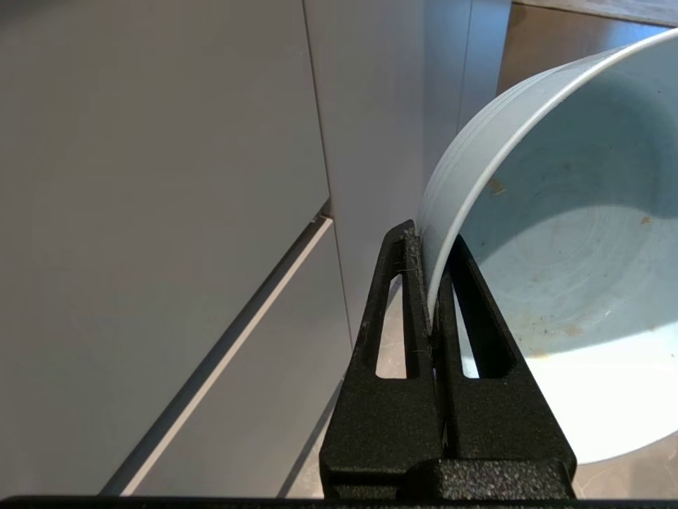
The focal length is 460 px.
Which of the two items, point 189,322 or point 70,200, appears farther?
point 189,322

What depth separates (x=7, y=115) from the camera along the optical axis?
0.20 m

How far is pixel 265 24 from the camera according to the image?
0.33 m

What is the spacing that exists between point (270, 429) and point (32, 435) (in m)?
0.29

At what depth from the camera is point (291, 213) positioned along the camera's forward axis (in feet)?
1.41

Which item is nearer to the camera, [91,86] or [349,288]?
[91,86]

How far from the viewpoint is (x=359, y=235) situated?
60.6cm

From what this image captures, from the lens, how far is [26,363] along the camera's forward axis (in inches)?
9.59

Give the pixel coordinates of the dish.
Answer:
[623, 234]

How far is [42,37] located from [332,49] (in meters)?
0.25

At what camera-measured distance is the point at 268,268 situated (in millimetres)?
421

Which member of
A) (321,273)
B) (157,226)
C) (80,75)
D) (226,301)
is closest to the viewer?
(80,75)

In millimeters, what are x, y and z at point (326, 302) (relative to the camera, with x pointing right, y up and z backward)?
(-14, -61, -570)

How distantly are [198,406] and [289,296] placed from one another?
138mm

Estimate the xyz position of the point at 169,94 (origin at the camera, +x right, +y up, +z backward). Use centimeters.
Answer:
(-9.7, 9.2, -27.4)

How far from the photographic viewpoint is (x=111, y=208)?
0.858 ft

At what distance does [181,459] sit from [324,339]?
0.26 m

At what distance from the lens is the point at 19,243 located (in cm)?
22.4
